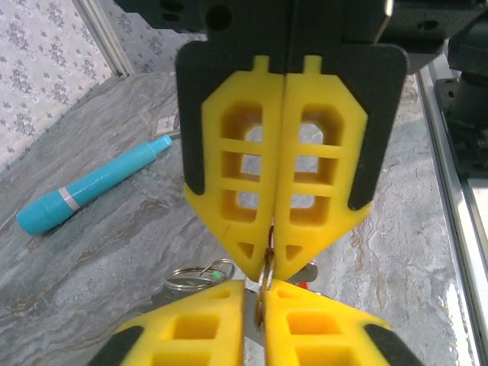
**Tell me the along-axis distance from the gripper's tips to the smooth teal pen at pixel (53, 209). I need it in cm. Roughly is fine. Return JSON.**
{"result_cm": 27}

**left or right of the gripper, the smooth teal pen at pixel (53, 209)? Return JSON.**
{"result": "left"}

